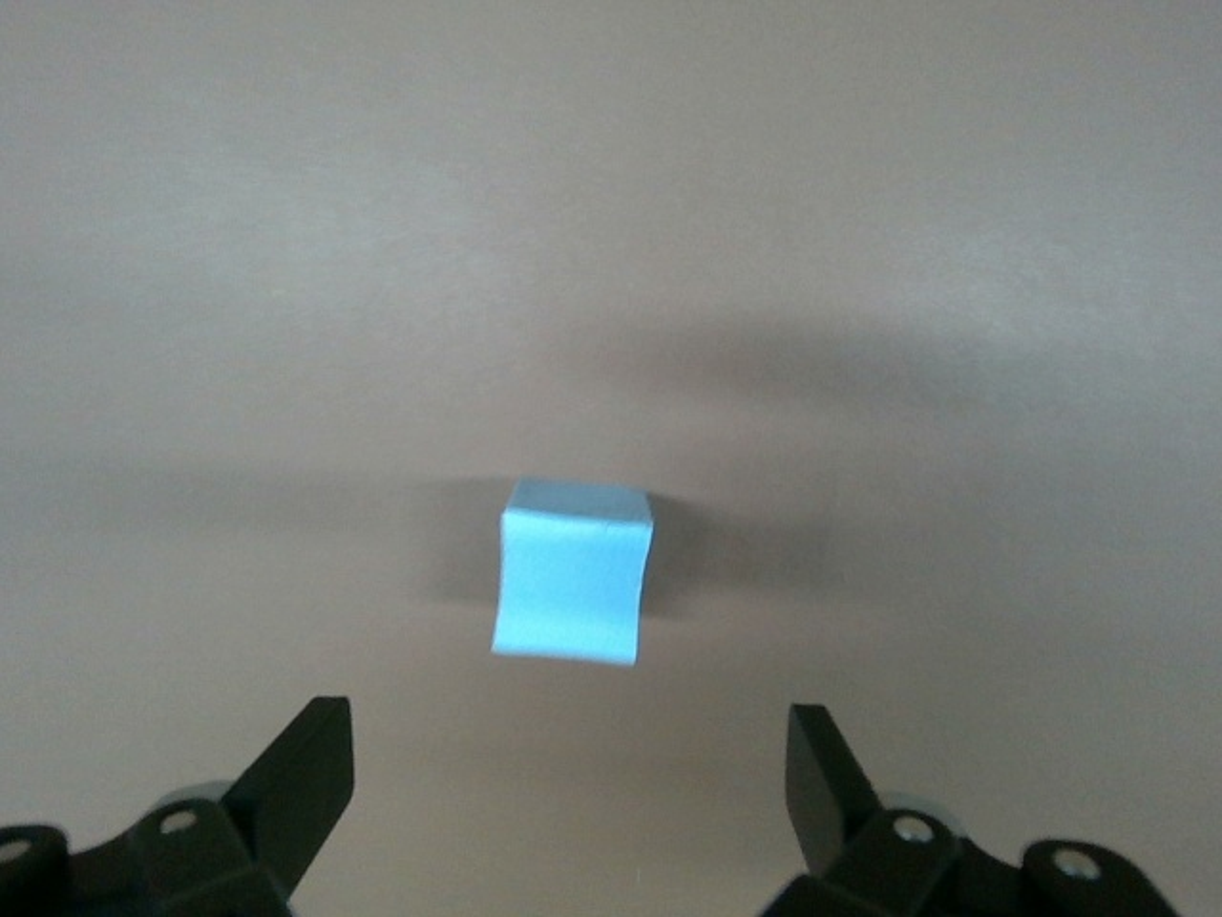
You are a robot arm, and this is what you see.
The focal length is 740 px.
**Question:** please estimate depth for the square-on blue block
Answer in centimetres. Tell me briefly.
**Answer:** The square-on blue block sits 29.1 cm from the camera.

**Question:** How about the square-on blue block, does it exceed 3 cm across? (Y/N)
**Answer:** Y.

